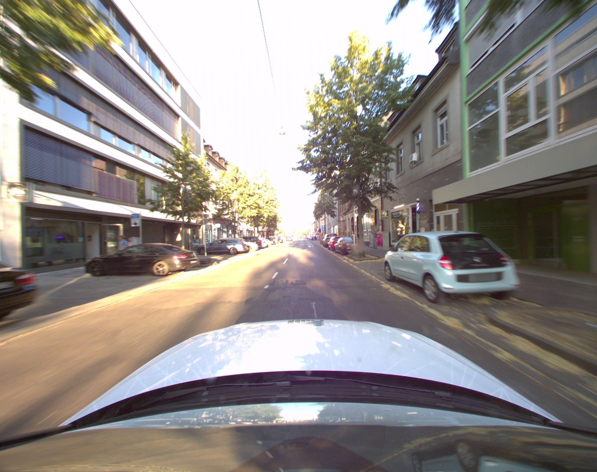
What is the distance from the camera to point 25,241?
968 centimetres

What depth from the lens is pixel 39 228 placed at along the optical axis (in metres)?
12.6

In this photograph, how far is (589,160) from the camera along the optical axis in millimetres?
4272

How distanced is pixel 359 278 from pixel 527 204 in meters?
7.79

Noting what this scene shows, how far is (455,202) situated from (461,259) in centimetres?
578

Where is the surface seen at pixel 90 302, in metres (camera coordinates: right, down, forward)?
(-5.55, 1.74, 5.85)

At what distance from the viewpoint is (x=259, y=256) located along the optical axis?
60.4 feet

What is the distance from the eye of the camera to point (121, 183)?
15.2 m

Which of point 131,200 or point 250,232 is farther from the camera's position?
point 250,232

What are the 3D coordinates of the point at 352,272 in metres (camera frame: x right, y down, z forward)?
(2.10, 1.56, 9.44)

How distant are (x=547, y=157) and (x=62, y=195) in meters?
18.6

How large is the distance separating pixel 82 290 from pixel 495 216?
15.2m

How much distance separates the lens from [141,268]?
970cm

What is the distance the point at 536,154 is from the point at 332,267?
768cm

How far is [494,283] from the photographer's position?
14.9ft

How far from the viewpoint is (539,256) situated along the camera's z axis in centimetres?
910

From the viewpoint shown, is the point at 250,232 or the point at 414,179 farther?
the point at 250,232

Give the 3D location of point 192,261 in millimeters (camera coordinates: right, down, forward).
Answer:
(-5143, 1251, 10396)

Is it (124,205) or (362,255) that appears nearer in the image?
(362,255)

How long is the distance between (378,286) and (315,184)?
7674mm

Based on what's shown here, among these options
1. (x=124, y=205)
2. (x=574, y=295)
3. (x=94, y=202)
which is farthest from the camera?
(x=124, y=205)

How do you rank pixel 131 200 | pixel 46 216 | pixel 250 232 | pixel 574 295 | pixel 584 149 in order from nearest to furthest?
1. pixel 584 149
2. pixel 574 295
3. pixel 46 216
4. pixel 131 200
5. pixel 250 232

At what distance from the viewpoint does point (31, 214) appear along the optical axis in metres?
10.1
